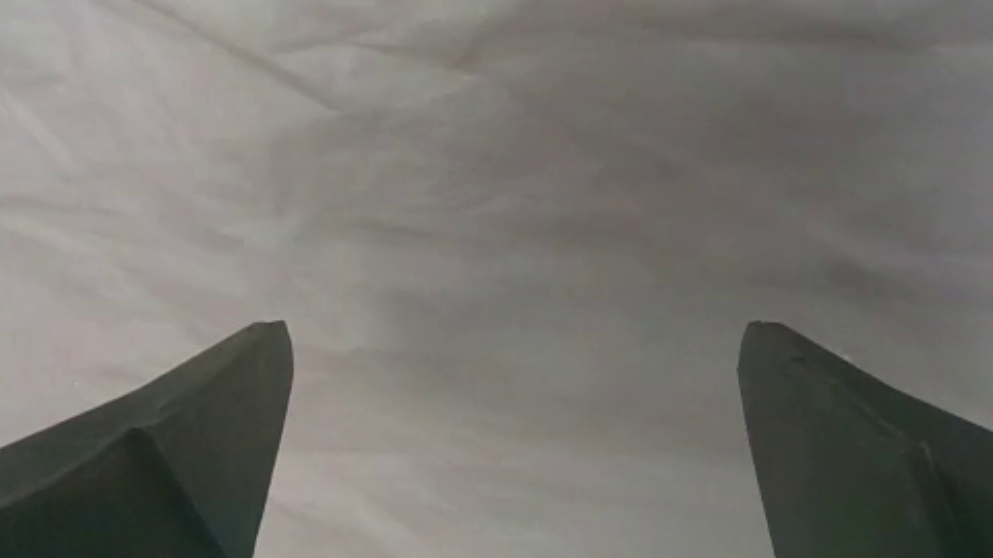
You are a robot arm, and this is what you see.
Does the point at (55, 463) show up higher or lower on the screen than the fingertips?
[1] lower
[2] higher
[1] lower

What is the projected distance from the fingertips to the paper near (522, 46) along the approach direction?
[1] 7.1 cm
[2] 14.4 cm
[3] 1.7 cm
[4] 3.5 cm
[4] 3.5 cm

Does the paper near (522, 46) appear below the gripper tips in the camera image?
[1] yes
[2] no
[2] no

